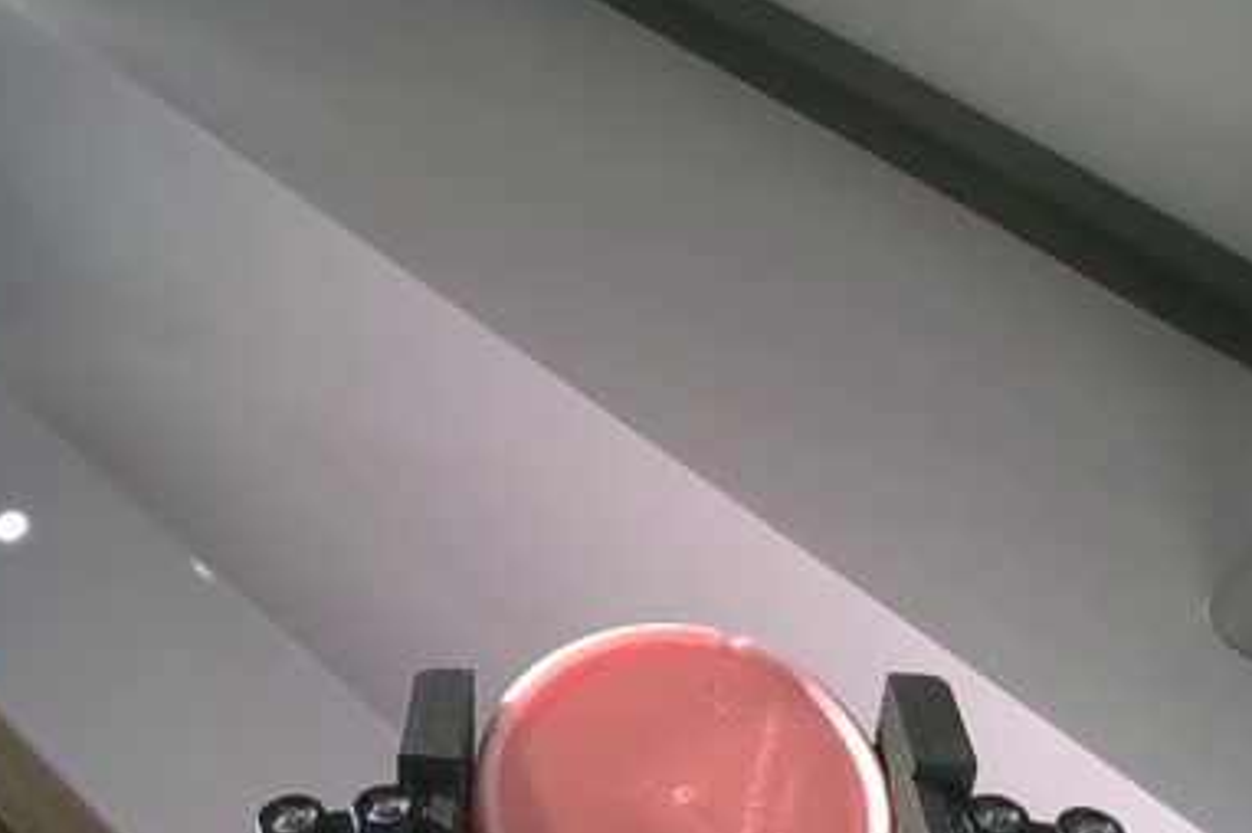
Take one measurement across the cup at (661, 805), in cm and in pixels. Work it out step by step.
Real size ~ 5.2 cm
Opposite edges: (466, 818), (881, 791)
Size in the image = sqrt((881 - 466)**2 + (818 - 791)**2) = 416 px
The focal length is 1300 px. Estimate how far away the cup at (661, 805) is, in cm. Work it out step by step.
Depth = focal length * real size / size in the image = 1300 * 5.2 / 416 = 16.2 cm
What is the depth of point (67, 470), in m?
1.282
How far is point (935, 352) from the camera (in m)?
0.802
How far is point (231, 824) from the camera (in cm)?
107.2
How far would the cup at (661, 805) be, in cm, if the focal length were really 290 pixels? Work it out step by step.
Depth = focal length * real size / size in the image = 290 * 5.2 / 416 = 3.6 cm
